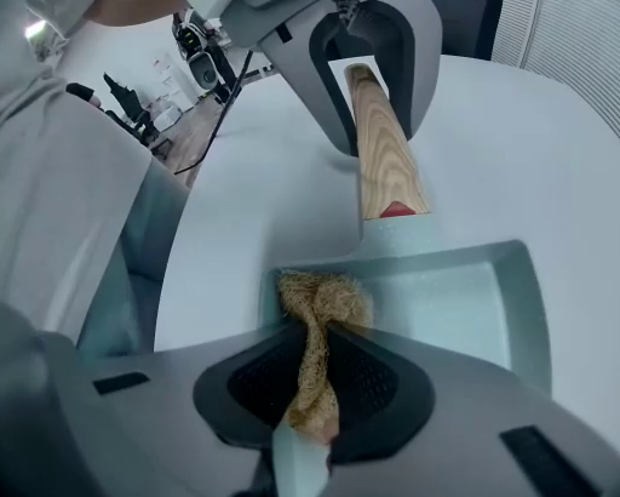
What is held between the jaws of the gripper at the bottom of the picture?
A tan, fibrous scrubber
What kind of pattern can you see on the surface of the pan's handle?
It has a wavy wood grain pattern.
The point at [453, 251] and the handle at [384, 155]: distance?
69 millimetres
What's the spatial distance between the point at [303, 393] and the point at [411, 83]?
198 millimetres
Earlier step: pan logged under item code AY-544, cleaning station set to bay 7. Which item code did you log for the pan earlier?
The pan was logged under item code AY-544.
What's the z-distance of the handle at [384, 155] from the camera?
98 millimetres
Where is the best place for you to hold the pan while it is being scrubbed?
By its handle
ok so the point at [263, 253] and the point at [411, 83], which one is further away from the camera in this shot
The point at [263, 253]
